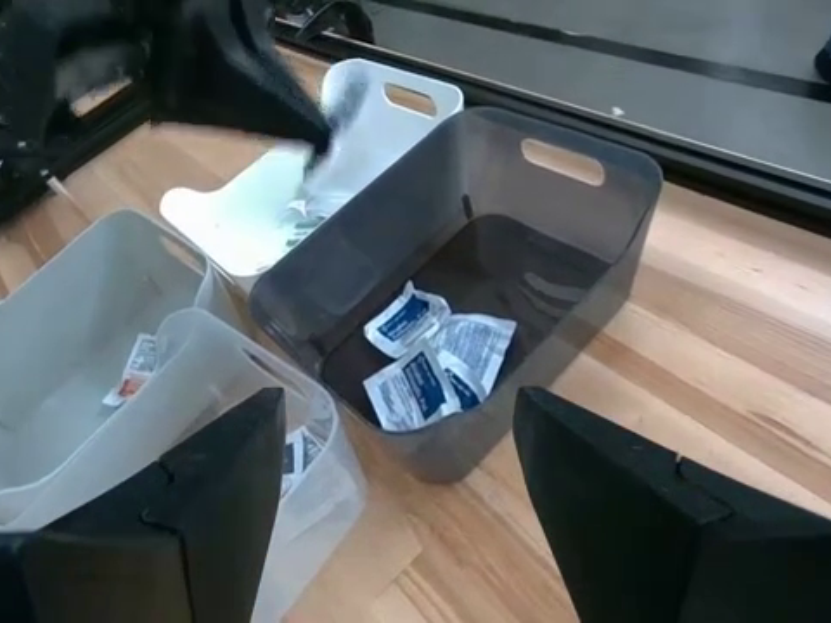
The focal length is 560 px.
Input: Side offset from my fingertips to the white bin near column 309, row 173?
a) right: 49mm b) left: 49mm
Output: b
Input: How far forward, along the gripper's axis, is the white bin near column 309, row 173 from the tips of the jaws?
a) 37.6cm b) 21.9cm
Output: a
